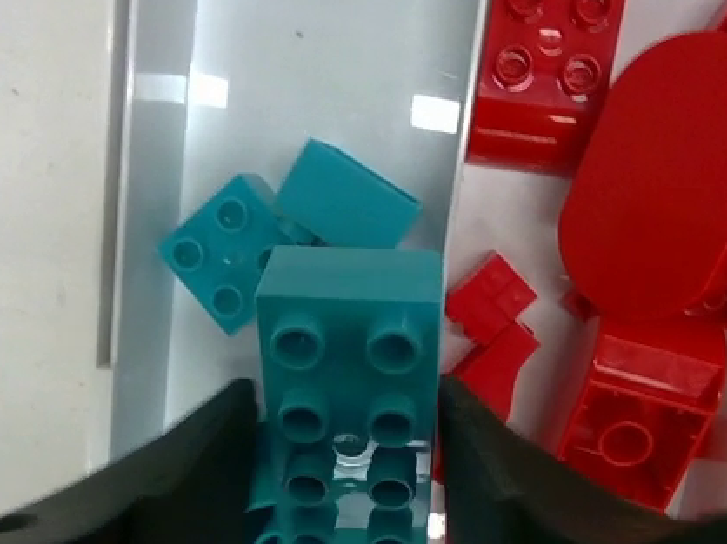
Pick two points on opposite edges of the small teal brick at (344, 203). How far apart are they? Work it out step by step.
Physical size ≈ 3.0 cm
Edge pixels: (293, 171), (400, 239)
Apparent size = √((400 - 293)² + (239 - 171)²) = 127 px
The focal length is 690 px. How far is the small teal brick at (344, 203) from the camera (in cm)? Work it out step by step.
Distance = focal length · physical size / apparent size = 690 · 3.0 / 127 = 16.3 cm
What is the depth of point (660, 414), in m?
0.167
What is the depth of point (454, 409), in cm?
12.1
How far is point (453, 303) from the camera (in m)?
0.181
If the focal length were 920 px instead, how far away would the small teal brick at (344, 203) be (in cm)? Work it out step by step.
Distance = focal length · physical size / apparent size = 920 · 3.0 / 127 = 21.7 cm
